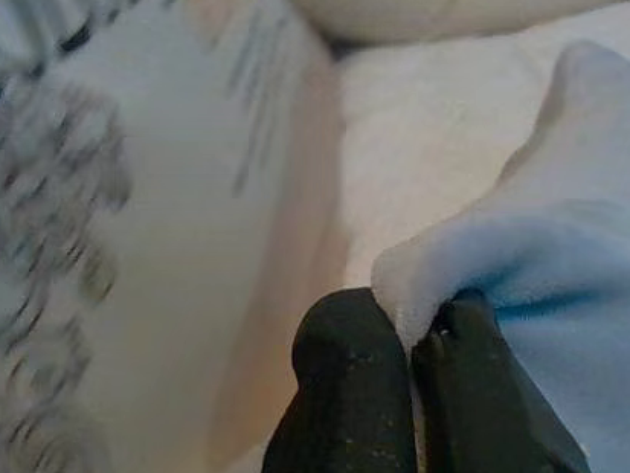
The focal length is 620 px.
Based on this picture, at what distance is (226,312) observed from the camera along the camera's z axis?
343 mm

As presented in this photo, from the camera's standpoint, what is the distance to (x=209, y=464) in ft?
0.913

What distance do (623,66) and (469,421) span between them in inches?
7.98

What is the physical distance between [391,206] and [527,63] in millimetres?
365

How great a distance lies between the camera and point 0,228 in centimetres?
20.8

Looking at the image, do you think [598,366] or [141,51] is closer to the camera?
[598,366]

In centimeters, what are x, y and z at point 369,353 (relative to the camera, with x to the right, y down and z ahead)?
(0.7, 1.4, 7.3)

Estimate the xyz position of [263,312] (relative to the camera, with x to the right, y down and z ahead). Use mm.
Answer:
(-32, 48, 394)

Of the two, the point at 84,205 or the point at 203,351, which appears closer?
the point at 84,205

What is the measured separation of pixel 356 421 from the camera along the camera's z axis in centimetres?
6.3

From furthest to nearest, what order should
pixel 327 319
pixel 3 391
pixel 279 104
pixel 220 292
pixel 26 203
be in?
pixel 279 104
pixel 220 292
pixel 26 203
pixel 3 391
pixel 327 319

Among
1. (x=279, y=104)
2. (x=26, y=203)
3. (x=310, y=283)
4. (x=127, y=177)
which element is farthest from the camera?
(x=279, y=104)

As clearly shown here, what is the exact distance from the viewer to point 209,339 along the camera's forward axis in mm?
316

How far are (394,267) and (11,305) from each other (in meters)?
0.157

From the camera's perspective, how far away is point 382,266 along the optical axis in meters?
0.089

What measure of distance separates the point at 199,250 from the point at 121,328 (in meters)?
0.092

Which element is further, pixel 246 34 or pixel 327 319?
pixel 246 34

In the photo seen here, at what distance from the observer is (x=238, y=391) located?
328 mm

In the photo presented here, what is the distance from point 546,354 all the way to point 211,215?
286 mm

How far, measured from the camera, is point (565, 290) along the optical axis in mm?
99

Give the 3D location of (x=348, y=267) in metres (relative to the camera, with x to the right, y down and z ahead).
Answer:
(0.031, 0.029, 0.552)

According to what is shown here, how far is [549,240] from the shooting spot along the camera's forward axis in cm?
9.7

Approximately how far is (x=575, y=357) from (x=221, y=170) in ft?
1.074
